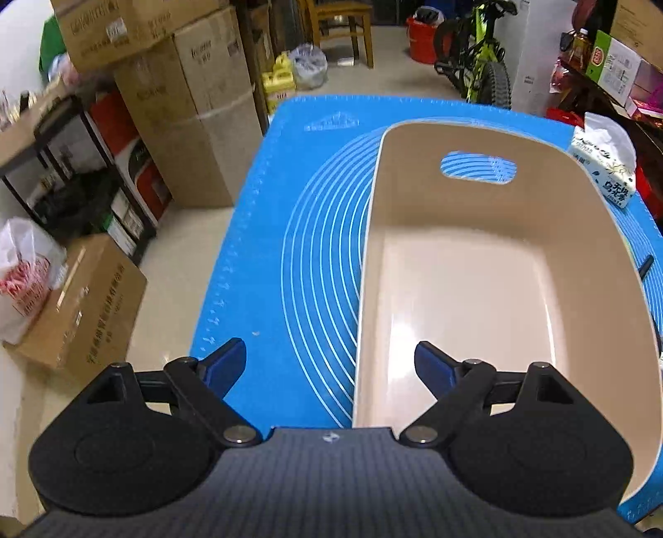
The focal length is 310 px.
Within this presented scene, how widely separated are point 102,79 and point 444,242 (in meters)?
0.985

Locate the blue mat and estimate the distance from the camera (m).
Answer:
(315, 174), 0.385 m

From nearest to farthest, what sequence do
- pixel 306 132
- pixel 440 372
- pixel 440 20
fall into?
pixel 440 372
pixel 306 132
pixel 440 20

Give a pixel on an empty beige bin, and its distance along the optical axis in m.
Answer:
[489,290], 0.279 m

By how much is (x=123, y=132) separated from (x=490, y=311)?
1022mm

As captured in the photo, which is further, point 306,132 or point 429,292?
point 306,132

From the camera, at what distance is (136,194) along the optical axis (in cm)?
84.9

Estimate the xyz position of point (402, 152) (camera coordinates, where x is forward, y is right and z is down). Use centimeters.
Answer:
(25.9, 6.2, -10.7)

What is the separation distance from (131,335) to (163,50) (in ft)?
2.581

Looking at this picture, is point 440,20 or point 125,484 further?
point 440,20

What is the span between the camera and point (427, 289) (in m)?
0.285

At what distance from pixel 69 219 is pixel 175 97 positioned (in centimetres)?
46.3

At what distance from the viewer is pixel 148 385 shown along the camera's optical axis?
0.080 m

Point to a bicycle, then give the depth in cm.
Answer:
(481, 54), 71.8 cm

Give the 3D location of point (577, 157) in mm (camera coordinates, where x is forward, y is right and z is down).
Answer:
(346, 381, -177)

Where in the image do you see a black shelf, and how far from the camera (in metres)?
(75, 174), 0.688 metres

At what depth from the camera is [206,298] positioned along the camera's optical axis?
0.294 m

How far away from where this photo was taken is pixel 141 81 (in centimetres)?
59.7

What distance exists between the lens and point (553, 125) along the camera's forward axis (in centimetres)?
45.2

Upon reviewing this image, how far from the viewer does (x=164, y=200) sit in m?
0.999

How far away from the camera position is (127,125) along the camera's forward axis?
719 millimetres
